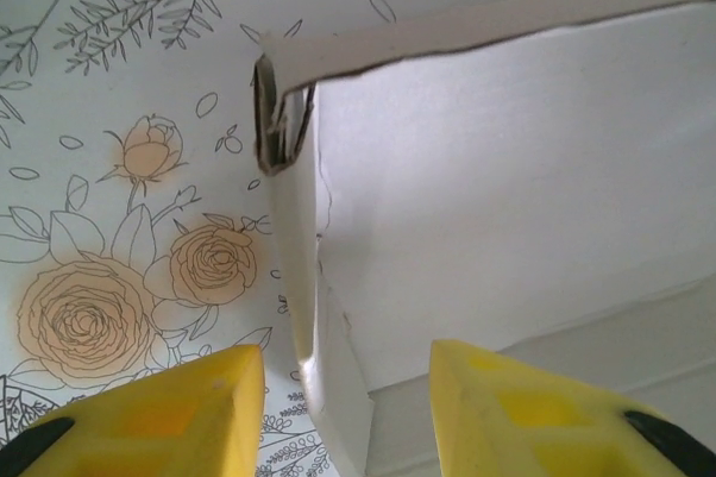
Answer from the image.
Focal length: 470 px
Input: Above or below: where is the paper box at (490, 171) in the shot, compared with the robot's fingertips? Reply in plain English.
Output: In the shot, the paper box at (490, 171) is above the robot's fingertips.
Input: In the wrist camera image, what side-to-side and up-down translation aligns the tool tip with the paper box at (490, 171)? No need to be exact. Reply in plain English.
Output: 5 cm to the right and 1 cm up, roughly.
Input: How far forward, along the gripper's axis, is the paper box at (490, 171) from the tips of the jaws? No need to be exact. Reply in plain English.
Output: That'd be 7 cm.
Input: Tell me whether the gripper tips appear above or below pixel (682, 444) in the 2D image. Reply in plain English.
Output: In the 2D image, the gripper tips are above pixel (682, 444).
